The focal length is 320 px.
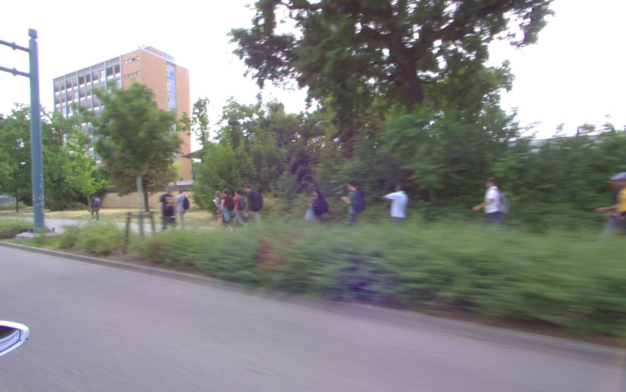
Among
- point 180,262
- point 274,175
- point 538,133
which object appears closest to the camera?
point 180,262

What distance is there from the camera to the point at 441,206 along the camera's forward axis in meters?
10.5

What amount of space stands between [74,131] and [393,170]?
140 ft

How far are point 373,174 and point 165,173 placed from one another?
23.9 metres

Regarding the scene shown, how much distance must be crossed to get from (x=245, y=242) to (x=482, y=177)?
7731mm

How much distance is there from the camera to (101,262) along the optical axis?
26.3ft

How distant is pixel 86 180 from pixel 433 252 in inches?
1450

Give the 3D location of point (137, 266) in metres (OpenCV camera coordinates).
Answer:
(-3.91, 1.51, 7.18)

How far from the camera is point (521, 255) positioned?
346 centimetres

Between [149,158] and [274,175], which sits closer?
[149,158]

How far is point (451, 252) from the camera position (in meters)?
3.96

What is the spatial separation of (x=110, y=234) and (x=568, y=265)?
9968 millimetres

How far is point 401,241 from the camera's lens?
474 centimetres

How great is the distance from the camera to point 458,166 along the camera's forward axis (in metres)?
10.3

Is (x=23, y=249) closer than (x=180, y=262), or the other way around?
(x=180, y=262)

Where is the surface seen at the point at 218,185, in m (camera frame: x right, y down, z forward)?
(-5.76, -0.62, 19.58)

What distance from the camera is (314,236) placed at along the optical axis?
5.89m

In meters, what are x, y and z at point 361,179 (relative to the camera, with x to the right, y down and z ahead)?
(1.75, -0.57, 11.77)

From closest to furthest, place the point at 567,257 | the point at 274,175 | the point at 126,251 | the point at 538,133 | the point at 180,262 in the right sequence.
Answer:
the point at 567,257, the point at 180,262, the point at 126,251, the point at 538,133, the point at 274,175

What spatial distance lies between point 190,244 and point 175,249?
1.64 feet

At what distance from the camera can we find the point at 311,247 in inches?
208

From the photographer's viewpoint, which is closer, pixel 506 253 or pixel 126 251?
pixel 506 253

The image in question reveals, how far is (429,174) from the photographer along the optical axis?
31.3 ft
